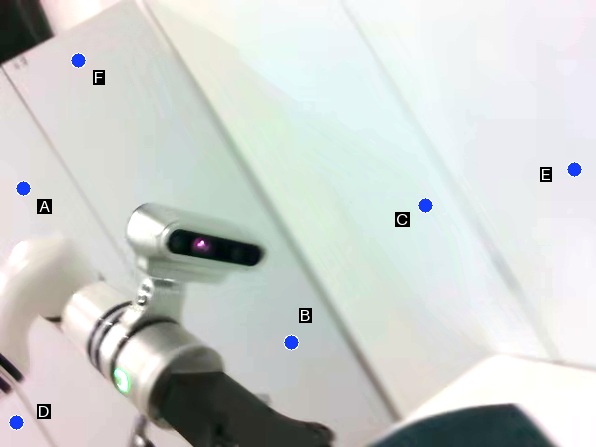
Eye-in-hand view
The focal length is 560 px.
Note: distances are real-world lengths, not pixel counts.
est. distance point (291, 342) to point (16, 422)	2.0 feet
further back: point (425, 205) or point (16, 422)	point (16, 422)
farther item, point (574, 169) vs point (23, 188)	point (23, 188)
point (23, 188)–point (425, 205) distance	3.1 feet
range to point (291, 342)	4.3 feet
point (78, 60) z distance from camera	4.3 feet
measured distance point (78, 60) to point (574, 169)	3.8 feet
